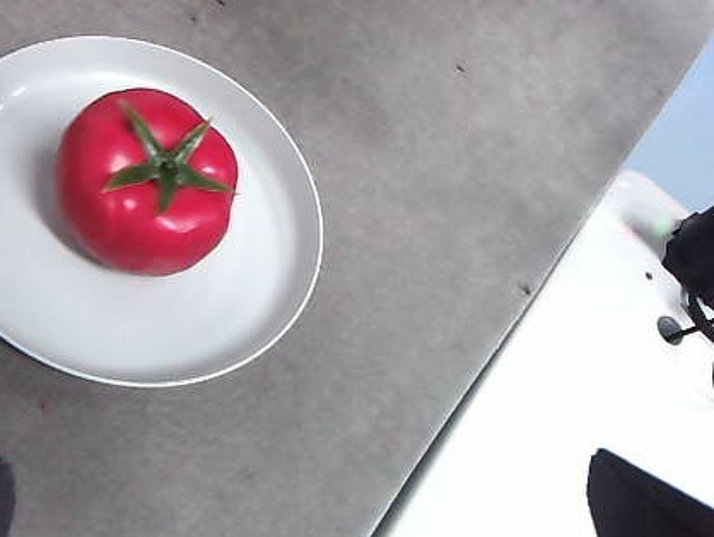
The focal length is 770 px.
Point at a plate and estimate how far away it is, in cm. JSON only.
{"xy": [98, 322], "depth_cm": 35.0}
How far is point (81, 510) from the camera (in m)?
0.319
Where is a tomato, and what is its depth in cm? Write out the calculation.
Position in the image: (144, 171)
Edges: (127, 271), (161, 91)
Size in pixels = sqrt((161 - 127)**2 + (271 - 91)**2) = 183 px
True size ~ 8.2 cm
Depth = focal length * true size / size in pixels = 770 * 8.2 / 183 = 34.5 cm
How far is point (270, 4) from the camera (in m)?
0.480
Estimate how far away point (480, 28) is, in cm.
55.1
